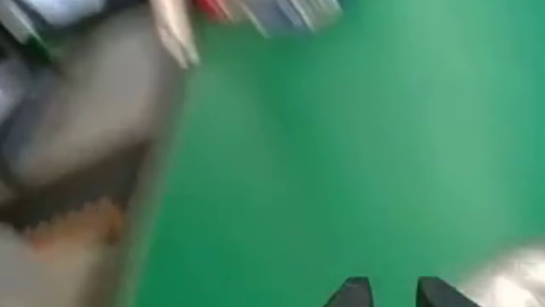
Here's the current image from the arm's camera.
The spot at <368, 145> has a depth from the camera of 28.7 centimeters.
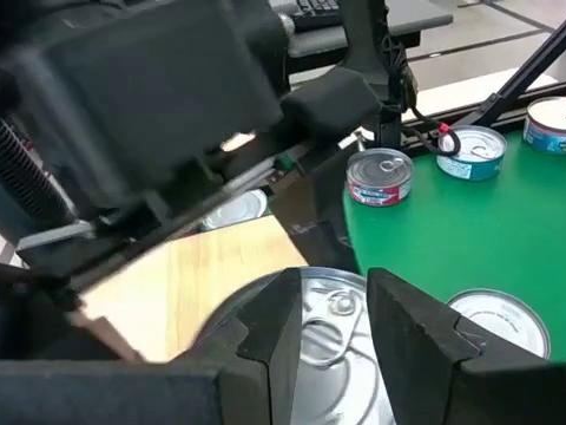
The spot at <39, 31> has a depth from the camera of 11.6 centimeters.
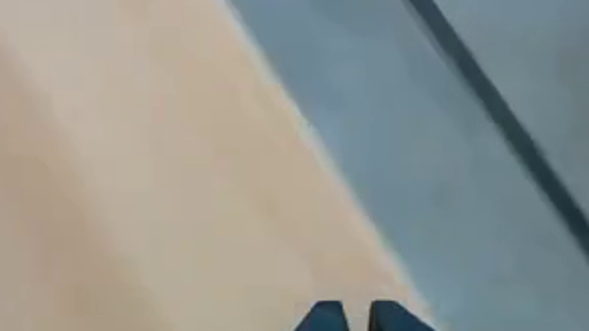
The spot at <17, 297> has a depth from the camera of 20.6 centimeters.
